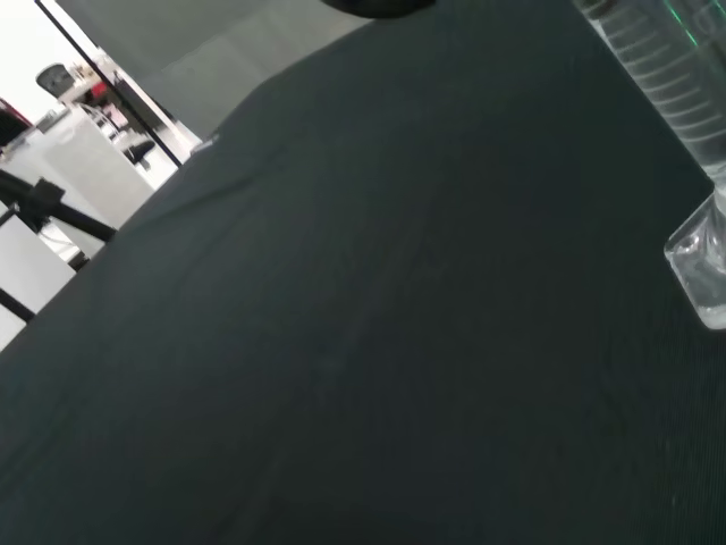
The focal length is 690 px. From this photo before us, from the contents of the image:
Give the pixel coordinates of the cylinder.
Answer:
(682, 136)

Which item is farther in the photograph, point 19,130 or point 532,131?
point 19,130

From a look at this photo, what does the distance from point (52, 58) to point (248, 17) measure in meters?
4.336

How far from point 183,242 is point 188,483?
0.317m

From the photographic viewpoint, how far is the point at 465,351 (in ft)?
0.860

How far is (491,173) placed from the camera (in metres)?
0.359

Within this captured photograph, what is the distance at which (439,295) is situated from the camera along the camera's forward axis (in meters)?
0.301

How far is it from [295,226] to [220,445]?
18.8 centimetres

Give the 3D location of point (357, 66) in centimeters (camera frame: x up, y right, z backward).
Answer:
(21.1, -0.8, -70.5)

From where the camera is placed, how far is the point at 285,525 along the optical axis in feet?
0.813

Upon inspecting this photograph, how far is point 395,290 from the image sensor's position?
0.326 m

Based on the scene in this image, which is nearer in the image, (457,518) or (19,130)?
(457,518)

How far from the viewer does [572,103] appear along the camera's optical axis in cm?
36.7

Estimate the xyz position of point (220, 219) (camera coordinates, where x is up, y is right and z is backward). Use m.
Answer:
(0.045, -0.120, -0.573)

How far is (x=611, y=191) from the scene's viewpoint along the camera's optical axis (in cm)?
28.7

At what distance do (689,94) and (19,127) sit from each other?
300.7 centimetres

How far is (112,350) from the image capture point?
48.3 centimetres

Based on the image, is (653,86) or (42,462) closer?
(653,86)
